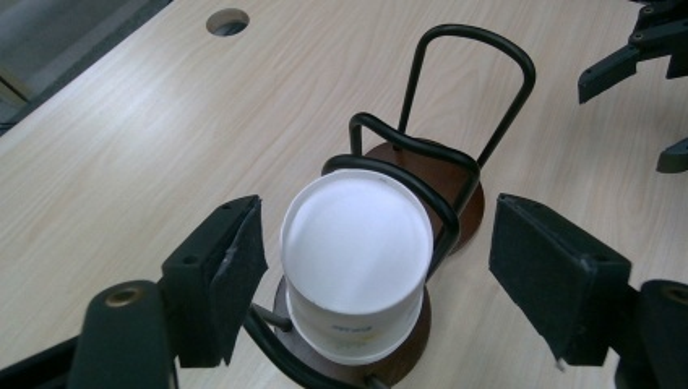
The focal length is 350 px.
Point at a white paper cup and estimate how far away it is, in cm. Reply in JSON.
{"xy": [357, 230], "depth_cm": 13.3}
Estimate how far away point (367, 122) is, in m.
0.171
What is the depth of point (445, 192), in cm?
27.9
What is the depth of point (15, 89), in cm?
122.9
